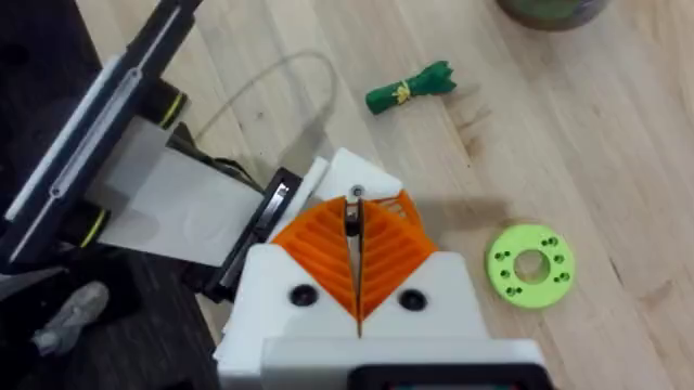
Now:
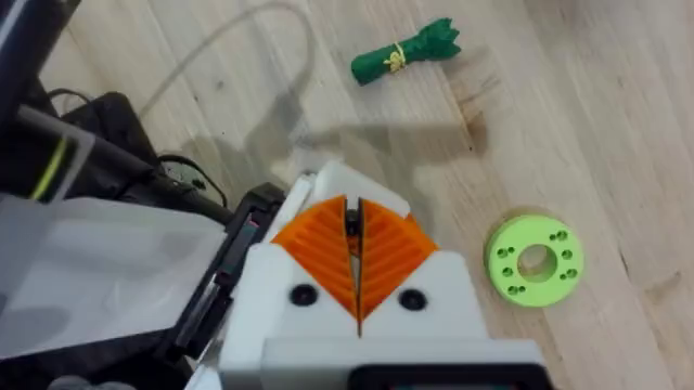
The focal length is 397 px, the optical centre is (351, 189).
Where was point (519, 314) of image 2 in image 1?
[519, 316]
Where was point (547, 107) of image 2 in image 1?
[533, 132]
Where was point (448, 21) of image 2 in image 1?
[445, 62]
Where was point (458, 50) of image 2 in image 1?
[454, 85]
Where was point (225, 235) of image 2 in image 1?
[261, 198]
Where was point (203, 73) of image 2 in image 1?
[247, 106]
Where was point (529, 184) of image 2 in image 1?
[522, 197]
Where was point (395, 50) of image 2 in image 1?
[401, 85]
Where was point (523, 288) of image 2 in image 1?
[520, 290]
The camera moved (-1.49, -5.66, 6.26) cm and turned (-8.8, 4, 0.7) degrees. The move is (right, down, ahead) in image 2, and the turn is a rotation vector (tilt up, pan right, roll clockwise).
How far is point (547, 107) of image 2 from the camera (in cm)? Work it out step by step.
In image 1: (533, 132)
Lens distortion: small
Without the rotation = (533, 132) rotated by (8.8, -4, -0.7) degrees = (505, 68)
Parallax in x = 505 − 547 = -42 px
Pixels from centre = 505 − 351 = 154 px
Depth = (focal length × move right − pixels from centre × move ahead) ÷ parallax = (397 × (-1.49) − 154 × 6.26) ÷ (-42) = (-591.53 − 964.04) ÷ (-42) = -1555.57 ÷ (-42) = 37.0 cm
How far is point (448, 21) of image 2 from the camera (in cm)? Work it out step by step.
In image 1: (445, 62)
Lens distortion: small
Without the rotation = (445, 62) rotated by (8.8, -4, -0.7) degrees = (419, -8)
Parallax in x = 419 − 448 = -29 px
Pixels from centre = 419 − 351 = 68 px
Depth = (focal length × move right − pixels from centre × move ahead) ÷ parallax = (397 × (-1.49) − 68 × 6.26) ÷ (-29) = (-591.53 − 425.68) ÷ (-29) = -1017.21 ÷ (-29) = 35.1 cm
